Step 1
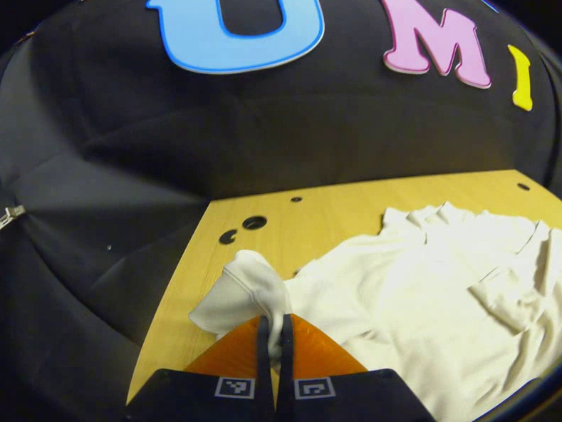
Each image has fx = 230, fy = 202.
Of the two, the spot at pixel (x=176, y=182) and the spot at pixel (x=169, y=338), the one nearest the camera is the spot at pixel (x=169, y=338).
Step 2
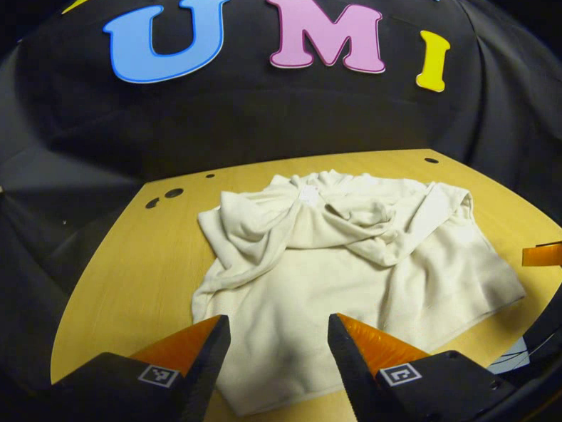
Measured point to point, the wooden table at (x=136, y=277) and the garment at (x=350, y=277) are 33.3 cm apart.
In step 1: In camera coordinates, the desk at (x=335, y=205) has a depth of 50.9 cm.
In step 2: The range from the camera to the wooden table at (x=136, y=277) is 30.8 cm.
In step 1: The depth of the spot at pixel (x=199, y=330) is 25.9 cm.
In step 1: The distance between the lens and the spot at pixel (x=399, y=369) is 16.4 cm.
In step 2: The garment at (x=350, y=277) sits 27.7 cm from the camera.
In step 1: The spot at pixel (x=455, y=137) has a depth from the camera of 44.7 cm.
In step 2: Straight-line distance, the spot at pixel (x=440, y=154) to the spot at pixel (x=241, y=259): 88.3 cm.
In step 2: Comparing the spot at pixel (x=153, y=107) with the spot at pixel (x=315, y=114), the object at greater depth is the spot at pixel (x=315, y=114).
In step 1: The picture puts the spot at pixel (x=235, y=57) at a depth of 31.6 cm.
